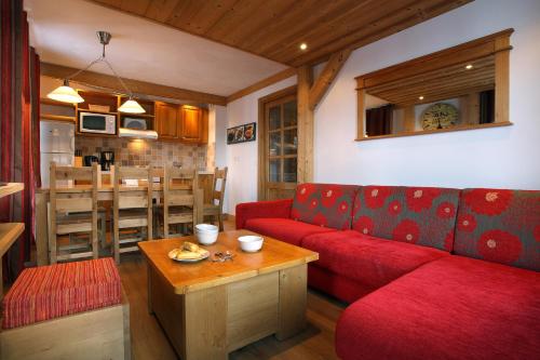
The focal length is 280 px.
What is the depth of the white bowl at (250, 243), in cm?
164.4
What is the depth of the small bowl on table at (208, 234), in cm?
177.0
